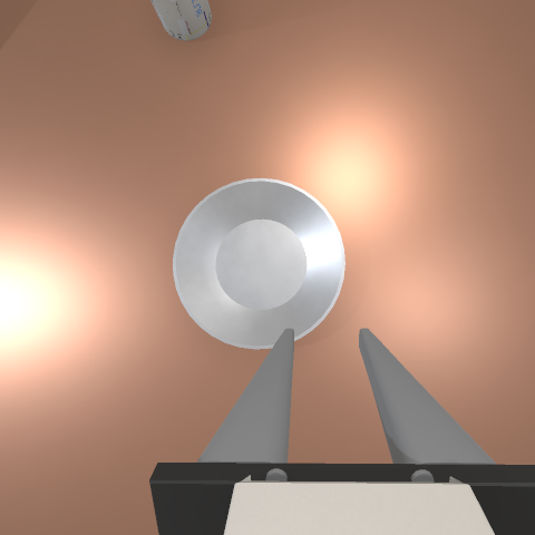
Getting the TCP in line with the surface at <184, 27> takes 13.3 centimeters left and 21.1 centimeters up.
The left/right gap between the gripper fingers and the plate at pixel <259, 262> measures 5.5 centimeters left.
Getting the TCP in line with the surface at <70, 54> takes 26.0 centimeters left and 19.1 centimeters up.
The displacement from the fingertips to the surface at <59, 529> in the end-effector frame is 23.4 centimeters left, 24.1 centimeters down and 7.9 centimeters forward.
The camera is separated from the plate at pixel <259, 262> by 33.8 centimeters.
